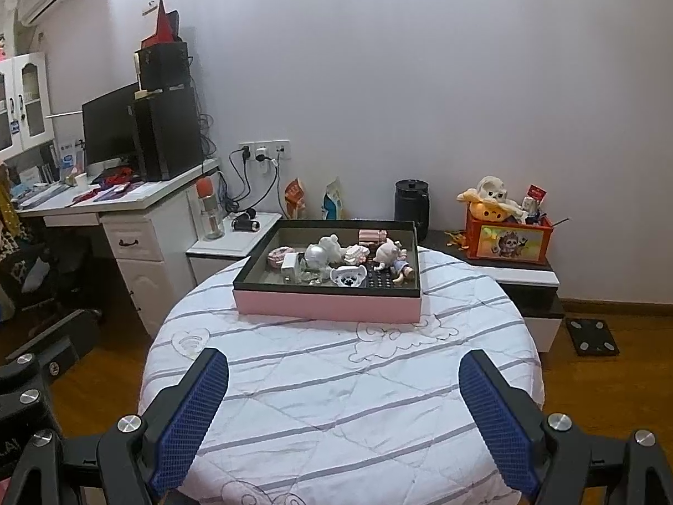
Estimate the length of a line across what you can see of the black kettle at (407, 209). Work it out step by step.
Physical size ≈ 13.8 cm
Endpoints: (394, 209), (429, 210)
Apparent size = √((429 − 394)² + (210 − 209)²) = 35 px
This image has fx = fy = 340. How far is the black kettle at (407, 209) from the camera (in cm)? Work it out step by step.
Depth = focal length × physical size ÷ apparent size = 340 × 13.8 ÷ 35 = 134.1 cm
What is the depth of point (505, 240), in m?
1.162
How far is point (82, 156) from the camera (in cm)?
163.9
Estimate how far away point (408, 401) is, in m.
0.367
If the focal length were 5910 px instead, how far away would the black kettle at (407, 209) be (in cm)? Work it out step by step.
Depth = focal length × physical size ÷ apparent size = 5910 × 13.8 ÷ 35 = 2330.2 cm
